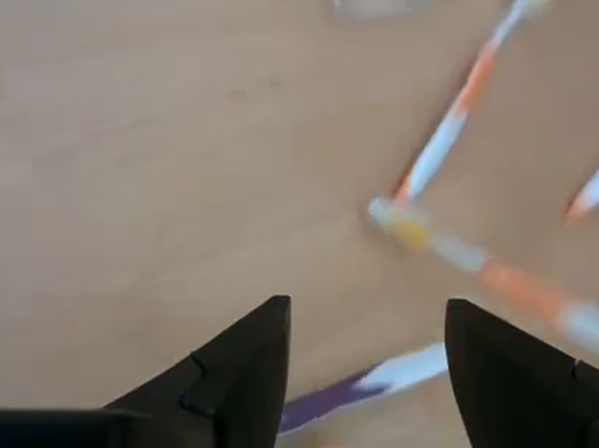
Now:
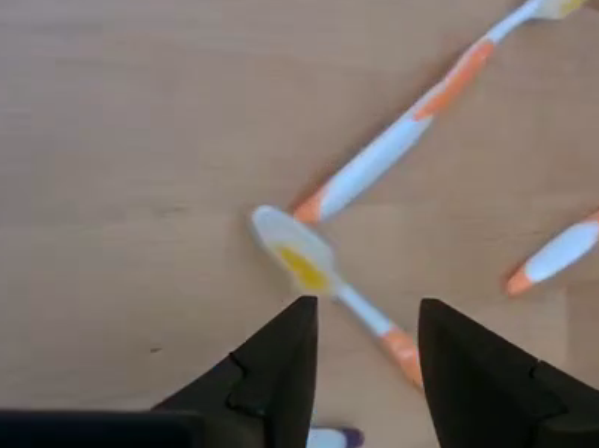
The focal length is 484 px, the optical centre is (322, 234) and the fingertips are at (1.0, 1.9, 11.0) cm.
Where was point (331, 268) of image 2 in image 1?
[430, 228]
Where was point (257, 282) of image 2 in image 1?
[381, 249]
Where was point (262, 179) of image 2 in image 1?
[366, 182]
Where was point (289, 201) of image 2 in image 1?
[388, 192]
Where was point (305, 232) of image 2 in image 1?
[404, 210]
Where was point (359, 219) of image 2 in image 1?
[442, 190]
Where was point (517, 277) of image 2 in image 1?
[576, 204]
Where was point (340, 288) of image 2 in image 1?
[437, 240]
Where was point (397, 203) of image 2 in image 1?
[462, 173]
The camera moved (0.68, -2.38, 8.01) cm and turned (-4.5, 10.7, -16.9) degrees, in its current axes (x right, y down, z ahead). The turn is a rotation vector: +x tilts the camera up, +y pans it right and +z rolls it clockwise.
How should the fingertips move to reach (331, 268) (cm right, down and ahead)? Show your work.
Same point in image 1: (430, 228)
Lens distortion: small
Without the rotation = (430, 228) rotated by (4.5, -10.7, 16.9) degrees = (342, 209)
Shift in y = 209 - 268 = -59 px
Pixels from centre = 209 - 234 = -25 px
Depth = (focal length * move down - pixels from centre * move ahead) / shift = (484 * (-2.38) - (-25) * 8.01) / (-59) = (-1151.92 - (-200.25)) / (-59) = -951.67 / (-59) = 16.1 cm
Right of the camera = (x - centre x) * depth / focal length = (331 - 322) * 16.1 / 484 = 0.3 cm
Down from the camera = (y - centre y) * depth / focal length = (268 - 234) * 16.1 / 484 = 1.1 cm
From the fingertips = (right, down, depth) - fingertips = (0.3, 1.1, 16.1) - (1.0, 1.9, 11.0) = (-0.7, -0.8, 5.1) cm
Would closing now pinch that exact spot? no
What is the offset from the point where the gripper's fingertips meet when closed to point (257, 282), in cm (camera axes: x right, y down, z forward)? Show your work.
Same point in image 1: (381, 249)
Lens distortion: small
Without the rotation = (381, 249) rotated by (4.5, -10.7, 16.9) degrees = (290, 215)
Shift in y = 215 - 282 = -67 px
Pixels from centre = 215 - 234 = -19 px
Depth = (focal length * move down - pixels from centre * move ahead) / shift = (484 * (-2.38) - (-19) * 8.01) / (-67) = (-1151.92 - (-152.19)) / (-67) = -999.73 / (-67) = 14.9 cm
Right of the camera = (x - centre x) * depth / focal length = (257 - 322) * 14.9 / 484 = -2.0 cm
Down from the camera = (y - centre y) * depth / focal length = (282 - 234) * 14.9 / 484 = 1.5 cm
From the fingertips = (right, down, depth) - fingertips = (-2.0, 1.5, 14.9) - (1.0, 1.9, 11.0) = (-3.0, -0.4, 3.9) cm
Would closing now pinch that exact spot? no
